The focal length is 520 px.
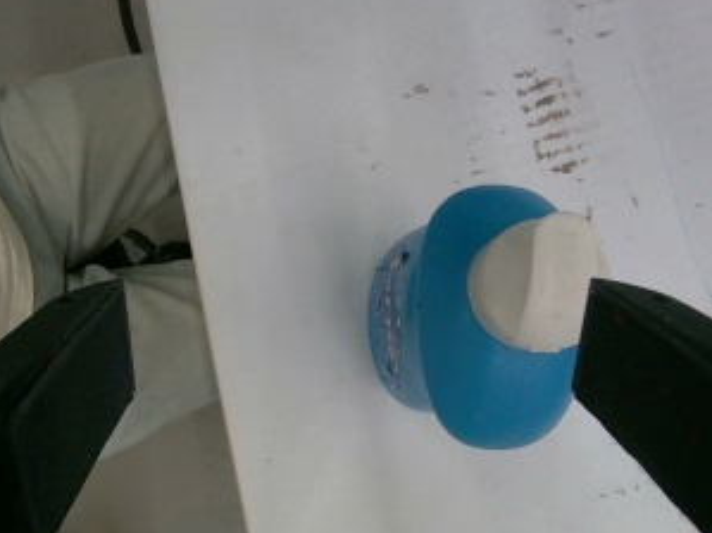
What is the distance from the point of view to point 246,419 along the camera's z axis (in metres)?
0.31

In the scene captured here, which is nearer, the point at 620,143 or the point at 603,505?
the point at 603,505

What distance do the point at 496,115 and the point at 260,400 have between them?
0.24 meters

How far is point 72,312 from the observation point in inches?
3.08

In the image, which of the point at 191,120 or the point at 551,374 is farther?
the point at 191,120

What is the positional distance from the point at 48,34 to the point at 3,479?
1.20 metres

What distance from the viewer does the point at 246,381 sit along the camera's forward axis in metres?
0.31

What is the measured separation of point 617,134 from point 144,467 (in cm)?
88.9

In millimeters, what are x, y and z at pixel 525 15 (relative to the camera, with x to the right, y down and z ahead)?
(111, -167, 357)

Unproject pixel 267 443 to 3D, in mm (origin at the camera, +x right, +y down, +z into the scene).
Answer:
(-54, 108, 310)

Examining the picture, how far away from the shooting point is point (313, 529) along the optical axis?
30.5cm

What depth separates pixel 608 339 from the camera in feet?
0.31

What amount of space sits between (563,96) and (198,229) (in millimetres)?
251

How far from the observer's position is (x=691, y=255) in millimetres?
342

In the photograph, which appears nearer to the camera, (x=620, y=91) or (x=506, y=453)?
(x=506, y=453)

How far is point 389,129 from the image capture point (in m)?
0.34

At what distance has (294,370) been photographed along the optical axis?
31.7 cm

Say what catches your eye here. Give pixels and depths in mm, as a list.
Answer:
- white cap [532,279]: 125 mm
